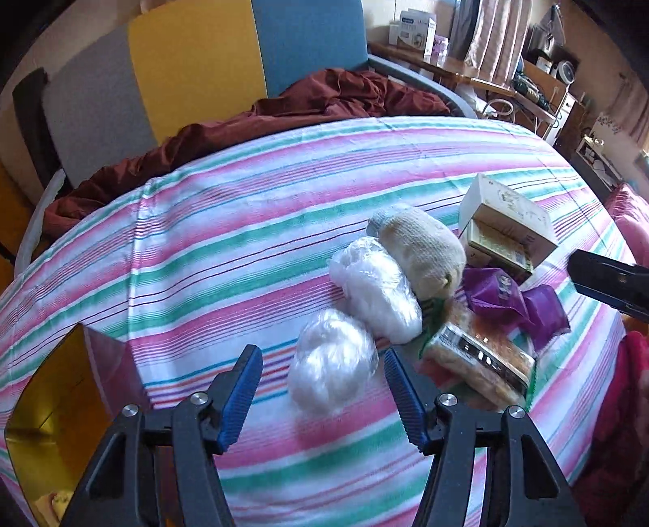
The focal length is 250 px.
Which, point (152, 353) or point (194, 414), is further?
point (152, 353)

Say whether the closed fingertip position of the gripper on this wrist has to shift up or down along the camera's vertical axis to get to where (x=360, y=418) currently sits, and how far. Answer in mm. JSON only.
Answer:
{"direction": "down", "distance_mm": 49}

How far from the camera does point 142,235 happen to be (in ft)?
0.69

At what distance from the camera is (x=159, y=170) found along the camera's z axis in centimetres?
25.9

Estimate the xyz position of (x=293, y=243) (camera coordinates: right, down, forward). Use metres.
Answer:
(-0.024, -0.032, 0.200)

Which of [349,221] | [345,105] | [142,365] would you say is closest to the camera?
[142,365]

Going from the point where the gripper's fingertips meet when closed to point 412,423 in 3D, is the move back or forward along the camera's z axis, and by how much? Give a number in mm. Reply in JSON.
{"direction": "back", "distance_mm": 60}

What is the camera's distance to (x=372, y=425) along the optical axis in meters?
0.14

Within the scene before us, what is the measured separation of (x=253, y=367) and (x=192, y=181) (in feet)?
0.77

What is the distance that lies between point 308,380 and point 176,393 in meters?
0.11

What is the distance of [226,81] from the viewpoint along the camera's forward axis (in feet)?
1.68

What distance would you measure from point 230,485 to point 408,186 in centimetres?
30.4

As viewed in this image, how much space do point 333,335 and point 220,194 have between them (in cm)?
18.8

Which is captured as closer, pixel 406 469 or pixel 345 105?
pixel 406 469

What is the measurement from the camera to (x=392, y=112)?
0.46 meters

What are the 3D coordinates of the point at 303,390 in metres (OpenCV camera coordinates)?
(-0.010, 0.054, 0.116)

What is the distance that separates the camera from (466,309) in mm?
155

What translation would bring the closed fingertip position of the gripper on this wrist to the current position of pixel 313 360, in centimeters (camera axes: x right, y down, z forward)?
(-0.4, 0.5, -0.8)

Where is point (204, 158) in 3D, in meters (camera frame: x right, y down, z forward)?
(-0.151, -0.160, 0.265)

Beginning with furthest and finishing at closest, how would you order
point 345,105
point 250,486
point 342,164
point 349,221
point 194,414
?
point 345,105
point 342,164
point 349,221
point 250,486
point 194,414

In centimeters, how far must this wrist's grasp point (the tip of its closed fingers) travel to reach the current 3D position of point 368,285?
4.5

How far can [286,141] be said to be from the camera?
27.5 centimetres

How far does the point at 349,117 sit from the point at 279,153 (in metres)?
0.15

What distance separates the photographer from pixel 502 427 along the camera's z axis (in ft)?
0.18

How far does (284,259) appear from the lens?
192 millimetres

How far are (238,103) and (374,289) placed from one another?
768 millimetres

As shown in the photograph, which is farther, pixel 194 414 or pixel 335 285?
pixel 335 285
